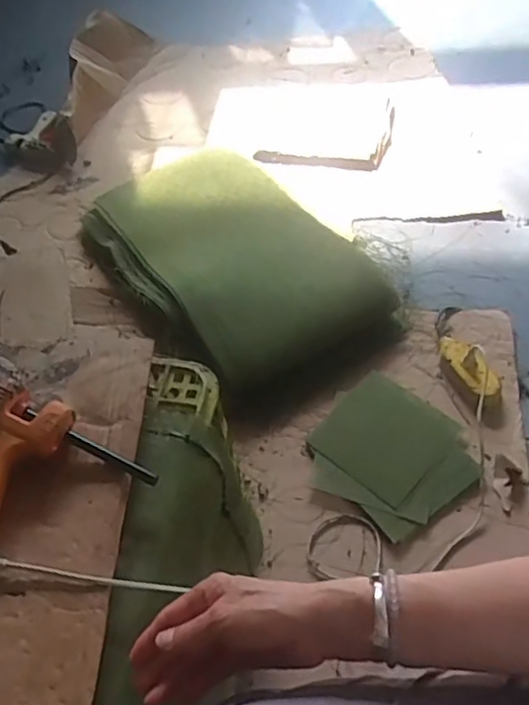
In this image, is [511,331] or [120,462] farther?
[511,331]

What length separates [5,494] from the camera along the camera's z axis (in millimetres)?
573

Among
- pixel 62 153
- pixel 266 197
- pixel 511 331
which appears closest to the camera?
pixel 511 331

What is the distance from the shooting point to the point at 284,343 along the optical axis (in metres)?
1.048

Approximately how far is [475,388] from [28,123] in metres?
1.314

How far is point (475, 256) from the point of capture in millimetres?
1195

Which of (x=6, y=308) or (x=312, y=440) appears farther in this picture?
(x=6, y=308)

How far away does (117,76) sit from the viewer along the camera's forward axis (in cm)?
159.8

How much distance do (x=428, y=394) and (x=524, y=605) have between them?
2.048 ft

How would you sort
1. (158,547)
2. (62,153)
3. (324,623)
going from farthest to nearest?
(62,153)
(158,547)
(324,623)

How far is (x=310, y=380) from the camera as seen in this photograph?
1048 millimetres

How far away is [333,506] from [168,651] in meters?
0.494

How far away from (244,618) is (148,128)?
4.353ft

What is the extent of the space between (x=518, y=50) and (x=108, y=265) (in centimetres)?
115.0

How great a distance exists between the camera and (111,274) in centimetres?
116.2

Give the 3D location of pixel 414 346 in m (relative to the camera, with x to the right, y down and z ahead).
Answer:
(0.254, -0.010, 1.075)

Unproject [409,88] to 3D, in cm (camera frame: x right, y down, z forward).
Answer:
(34.5, -62.7, 150.7)

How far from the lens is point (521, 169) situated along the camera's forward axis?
1.373m

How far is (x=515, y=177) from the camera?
1.371m

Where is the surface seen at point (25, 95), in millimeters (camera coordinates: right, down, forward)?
(-644, -691, 1684)

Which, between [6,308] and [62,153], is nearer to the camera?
[6,308]

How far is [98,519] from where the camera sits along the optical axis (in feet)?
1.841

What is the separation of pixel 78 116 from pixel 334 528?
1145mm
